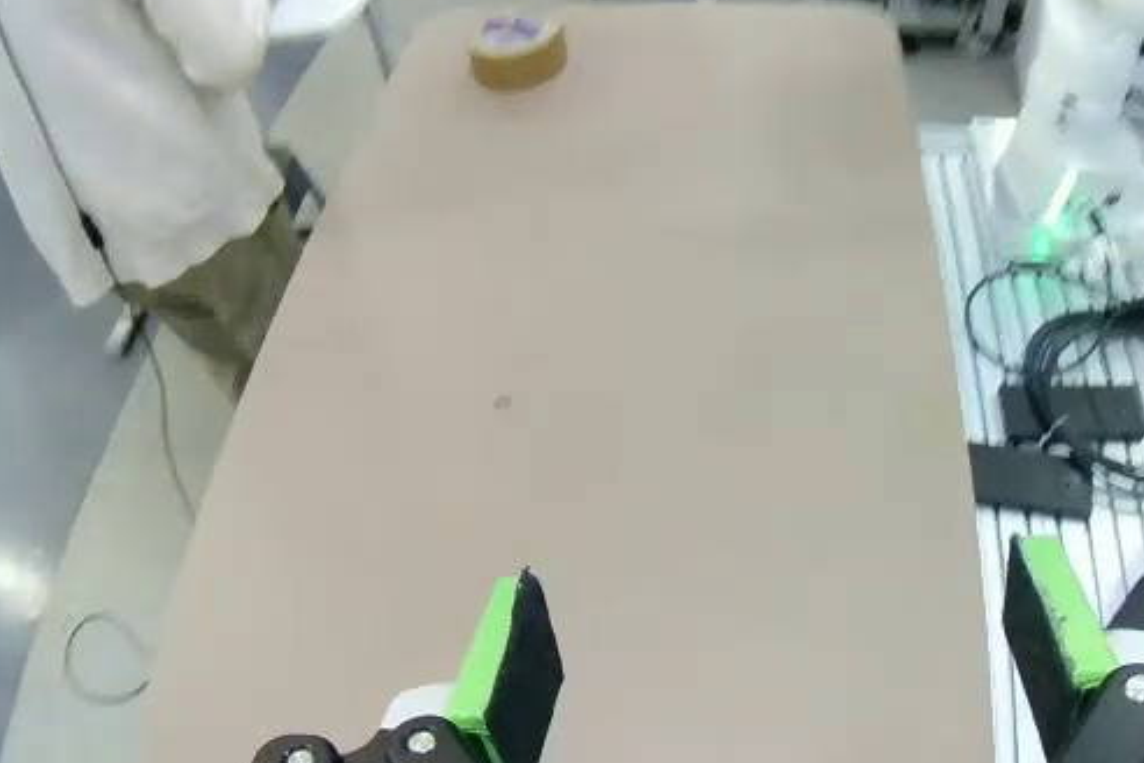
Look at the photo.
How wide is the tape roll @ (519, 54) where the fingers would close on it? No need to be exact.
11 cm
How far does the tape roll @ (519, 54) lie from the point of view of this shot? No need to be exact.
85 cm
